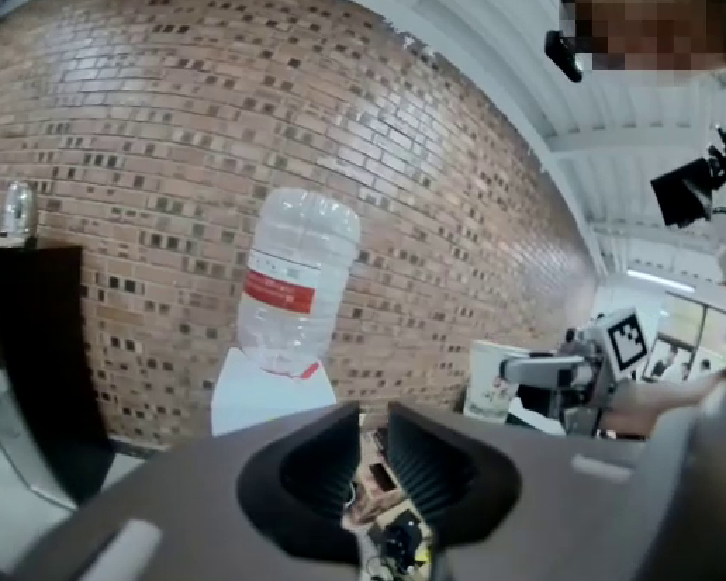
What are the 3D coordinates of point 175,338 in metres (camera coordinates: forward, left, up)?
(0.628, 0.703, -0.170)

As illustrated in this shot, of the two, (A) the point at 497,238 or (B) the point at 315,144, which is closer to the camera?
(B) the point at 315,144

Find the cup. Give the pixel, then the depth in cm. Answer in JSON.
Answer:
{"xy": [491, 380], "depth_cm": 20.4}

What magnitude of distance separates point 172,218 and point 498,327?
1909mm

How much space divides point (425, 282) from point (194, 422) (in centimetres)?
127.9

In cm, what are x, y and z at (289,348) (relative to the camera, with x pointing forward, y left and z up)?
(45.1, 16.6, -12.9)

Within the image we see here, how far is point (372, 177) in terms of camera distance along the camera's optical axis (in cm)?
80.2

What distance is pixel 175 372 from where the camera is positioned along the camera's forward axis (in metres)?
0.64

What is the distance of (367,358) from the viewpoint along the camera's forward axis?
98.3 centimetres

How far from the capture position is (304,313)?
1.412 feet

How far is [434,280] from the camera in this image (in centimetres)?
104.1

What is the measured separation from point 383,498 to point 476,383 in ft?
2.97

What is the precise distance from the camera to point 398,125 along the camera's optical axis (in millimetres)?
790

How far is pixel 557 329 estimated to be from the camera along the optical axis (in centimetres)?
208.1

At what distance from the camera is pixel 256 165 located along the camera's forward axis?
63.0 cm

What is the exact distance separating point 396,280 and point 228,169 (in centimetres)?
78.6

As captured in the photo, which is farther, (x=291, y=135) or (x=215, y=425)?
(x=291, y=135)

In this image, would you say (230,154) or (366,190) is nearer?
(230,154)
